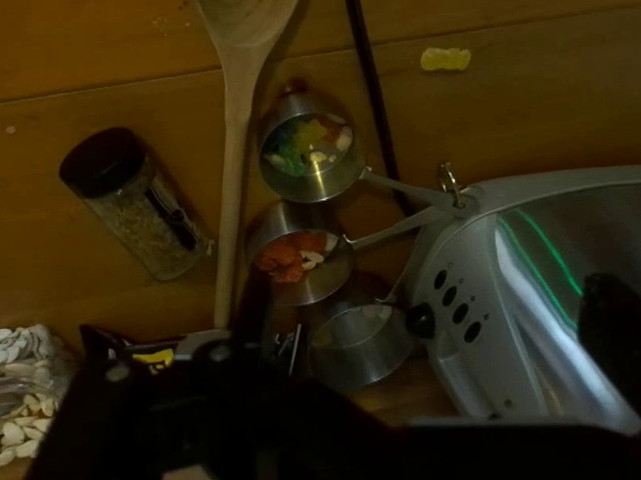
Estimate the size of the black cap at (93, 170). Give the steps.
Physical size ≈ 4.2 cm
Edge pixels: (71, 188), (135, 137)
Size in pixels = √((135 − 71)² + (188 − 137)²) = 82 px
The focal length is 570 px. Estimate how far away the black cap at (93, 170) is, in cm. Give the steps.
Depth = focal length × physical size / size in pixels = 570 × 4.2 / 82 = 29.2 cm
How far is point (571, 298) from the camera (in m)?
0.332
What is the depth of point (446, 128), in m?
0.367
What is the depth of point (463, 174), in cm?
39.7
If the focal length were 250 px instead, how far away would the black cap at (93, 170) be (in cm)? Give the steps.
Depth = focal length × physical size / size in pixels = 250 × 4.2 / 82 = 12.8 cm
